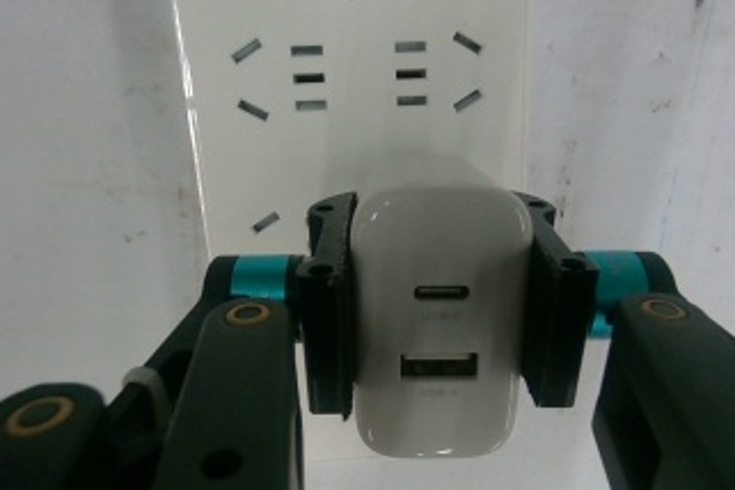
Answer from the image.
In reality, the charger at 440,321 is 2.3 centimetres wide.
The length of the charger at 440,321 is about 4.2 centimetres.
